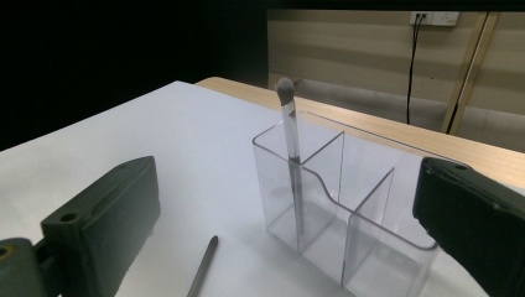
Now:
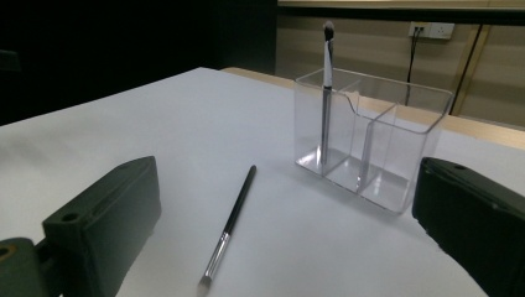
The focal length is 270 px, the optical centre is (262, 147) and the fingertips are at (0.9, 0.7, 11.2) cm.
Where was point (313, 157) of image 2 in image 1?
[288, 225]
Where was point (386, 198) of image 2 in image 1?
[383, 292]
